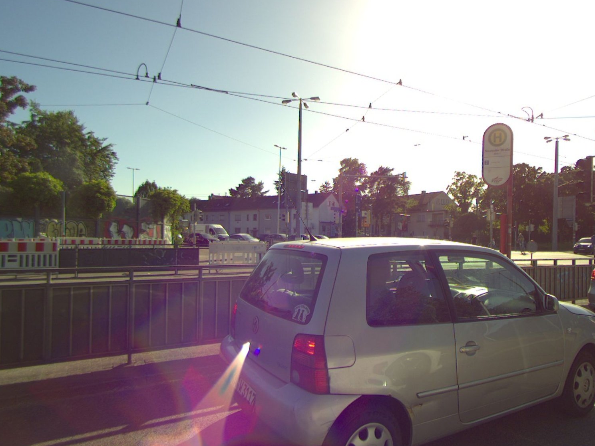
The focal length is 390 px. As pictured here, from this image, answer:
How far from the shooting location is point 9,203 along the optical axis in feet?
66.5

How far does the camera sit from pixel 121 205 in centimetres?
4066

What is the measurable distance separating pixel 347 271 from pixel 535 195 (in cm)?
6600

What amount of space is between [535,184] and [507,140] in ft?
201

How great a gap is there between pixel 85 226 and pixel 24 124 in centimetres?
2720

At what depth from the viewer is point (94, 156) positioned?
45.8 metres

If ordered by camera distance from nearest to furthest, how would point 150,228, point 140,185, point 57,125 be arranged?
point 150,228, point 140,185, point 57,125

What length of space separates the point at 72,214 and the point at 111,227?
231 centimetres

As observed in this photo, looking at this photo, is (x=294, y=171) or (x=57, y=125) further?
(x=57, y=125)

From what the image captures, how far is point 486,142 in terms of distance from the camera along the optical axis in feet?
24.4

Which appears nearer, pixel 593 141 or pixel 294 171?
pixel 593 141

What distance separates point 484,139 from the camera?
746 centimetres

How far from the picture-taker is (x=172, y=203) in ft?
94.4

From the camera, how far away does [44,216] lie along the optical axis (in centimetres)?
2117

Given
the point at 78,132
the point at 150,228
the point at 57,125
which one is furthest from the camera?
the point at 78,132

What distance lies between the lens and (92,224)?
2308 centimetres

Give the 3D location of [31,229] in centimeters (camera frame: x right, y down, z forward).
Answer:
(-1323, 35, 2075)

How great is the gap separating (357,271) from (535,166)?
278ft

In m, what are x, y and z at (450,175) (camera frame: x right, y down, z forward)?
(28.24, -8.46, 70.83)

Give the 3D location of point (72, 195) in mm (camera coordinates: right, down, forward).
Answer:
(-12043, -1425, 22234)

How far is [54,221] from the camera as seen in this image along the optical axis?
21546 mm

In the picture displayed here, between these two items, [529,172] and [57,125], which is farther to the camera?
[529,172]

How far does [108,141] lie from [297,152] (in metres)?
27.0
